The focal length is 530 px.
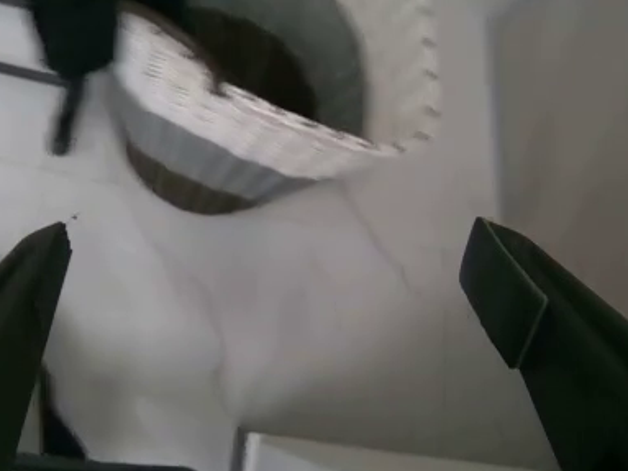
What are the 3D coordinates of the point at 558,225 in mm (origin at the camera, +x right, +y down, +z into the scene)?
(470, -18, 1132)

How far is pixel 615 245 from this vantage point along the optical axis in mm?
1023

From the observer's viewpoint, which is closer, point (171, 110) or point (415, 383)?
point (171, 110)

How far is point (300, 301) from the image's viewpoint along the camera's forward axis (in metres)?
1.013

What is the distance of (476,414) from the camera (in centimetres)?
109.1

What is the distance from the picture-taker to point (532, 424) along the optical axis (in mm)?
1137

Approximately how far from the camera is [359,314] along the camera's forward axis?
1053 millimetres

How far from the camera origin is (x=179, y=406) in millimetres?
880

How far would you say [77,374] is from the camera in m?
0.829

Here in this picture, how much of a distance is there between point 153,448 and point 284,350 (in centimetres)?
28.7

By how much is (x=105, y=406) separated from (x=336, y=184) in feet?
2.016

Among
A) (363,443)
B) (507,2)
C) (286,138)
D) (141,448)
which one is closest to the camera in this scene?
(286,138)

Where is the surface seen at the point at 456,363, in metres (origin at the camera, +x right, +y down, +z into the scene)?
(0.275, 0.255, 1.105)

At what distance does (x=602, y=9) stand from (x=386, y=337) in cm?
76.7

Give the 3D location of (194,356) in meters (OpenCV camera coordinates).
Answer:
(-0.213, 0.214, 0.910)

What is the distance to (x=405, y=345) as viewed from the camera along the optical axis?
42.24 inches

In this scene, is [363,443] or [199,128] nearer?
[199,128]

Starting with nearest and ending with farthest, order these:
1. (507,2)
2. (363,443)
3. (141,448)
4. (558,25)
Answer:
(141,448)
(363,443)
(558,25)
(507,2)

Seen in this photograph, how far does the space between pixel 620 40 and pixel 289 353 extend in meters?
0.846

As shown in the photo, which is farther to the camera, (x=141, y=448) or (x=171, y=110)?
(x=141, y=448)

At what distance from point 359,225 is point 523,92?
50.0cm

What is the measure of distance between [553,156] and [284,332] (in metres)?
0.659

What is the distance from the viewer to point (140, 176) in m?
0.924
